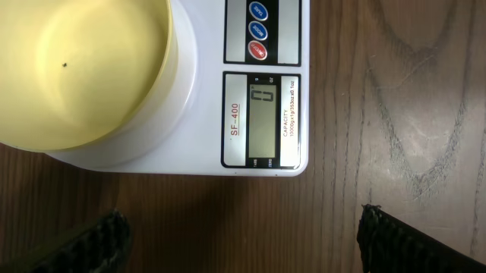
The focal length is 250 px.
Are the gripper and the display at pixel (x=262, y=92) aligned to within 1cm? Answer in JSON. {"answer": false}
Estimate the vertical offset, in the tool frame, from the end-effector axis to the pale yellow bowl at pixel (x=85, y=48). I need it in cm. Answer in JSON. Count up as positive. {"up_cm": 5.4}
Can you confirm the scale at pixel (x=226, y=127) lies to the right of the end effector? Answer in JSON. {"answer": false}
